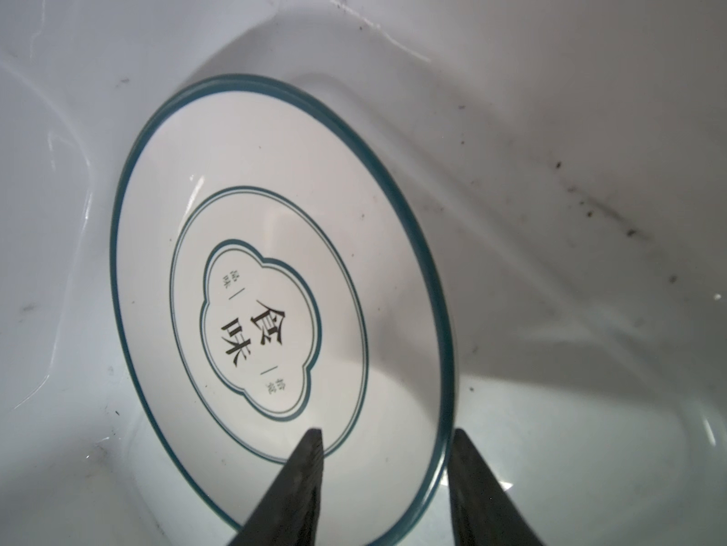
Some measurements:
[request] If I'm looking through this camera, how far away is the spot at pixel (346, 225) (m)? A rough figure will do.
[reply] Roughly 0.11 metres.
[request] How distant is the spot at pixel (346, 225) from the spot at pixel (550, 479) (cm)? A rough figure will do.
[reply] Approximately 11 centimetres.
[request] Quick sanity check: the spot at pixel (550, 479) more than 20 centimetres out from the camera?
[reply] no
